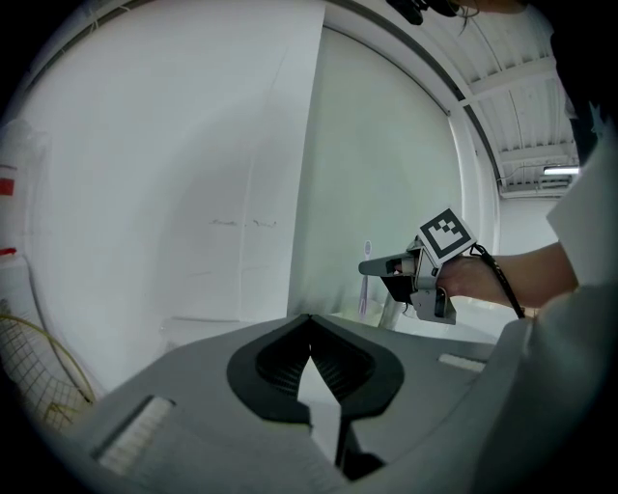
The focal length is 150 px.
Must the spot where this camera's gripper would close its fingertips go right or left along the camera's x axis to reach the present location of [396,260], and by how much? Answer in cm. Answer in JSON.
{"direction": "right", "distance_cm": 12.9}

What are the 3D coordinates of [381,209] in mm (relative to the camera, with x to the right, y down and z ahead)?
(295, -149, 548)

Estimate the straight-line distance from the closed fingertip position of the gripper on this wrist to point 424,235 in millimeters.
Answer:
179

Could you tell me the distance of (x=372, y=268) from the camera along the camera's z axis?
236 mm

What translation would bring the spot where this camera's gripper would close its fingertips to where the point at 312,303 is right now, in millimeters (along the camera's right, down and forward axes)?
(2, 138, 358)

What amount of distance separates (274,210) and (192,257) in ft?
0.556

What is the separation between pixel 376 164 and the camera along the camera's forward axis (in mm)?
526

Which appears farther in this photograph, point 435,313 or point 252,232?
point 252,232

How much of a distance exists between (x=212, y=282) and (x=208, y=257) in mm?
46

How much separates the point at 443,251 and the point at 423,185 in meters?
0.767

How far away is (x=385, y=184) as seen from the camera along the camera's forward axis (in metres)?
0.550

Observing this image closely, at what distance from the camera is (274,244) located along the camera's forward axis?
26.3 centimetres

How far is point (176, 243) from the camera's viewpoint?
20.3 centimetres

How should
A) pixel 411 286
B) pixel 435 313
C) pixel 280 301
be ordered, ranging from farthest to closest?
pixel 280 301 → pixel 411 286 → pixel 435 313

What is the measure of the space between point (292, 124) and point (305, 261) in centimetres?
36.3

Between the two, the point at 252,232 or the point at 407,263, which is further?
the point at 252,232

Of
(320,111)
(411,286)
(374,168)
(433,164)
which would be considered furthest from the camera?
(433,164)

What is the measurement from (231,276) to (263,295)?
2.73 inches

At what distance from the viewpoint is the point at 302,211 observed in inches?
17.15

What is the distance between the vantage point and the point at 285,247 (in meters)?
0.270

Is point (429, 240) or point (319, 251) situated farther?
point (319, 251)

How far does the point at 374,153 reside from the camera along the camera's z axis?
521mm

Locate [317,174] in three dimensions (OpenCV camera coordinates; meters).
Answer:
(0.025, -0.235, 0.442)

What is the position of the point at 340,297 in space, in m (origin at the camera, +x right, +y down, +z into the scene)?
(0.113, 0.187, 0.507)

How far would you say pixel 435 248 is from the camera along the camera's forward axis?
0.161 m

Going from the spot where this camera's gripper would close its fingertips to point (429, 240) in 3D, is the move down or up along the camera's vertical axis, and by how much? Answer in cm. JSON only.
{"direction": "up", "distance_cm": 6.1}

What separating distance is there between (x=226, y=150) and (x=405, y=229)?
2.377ft
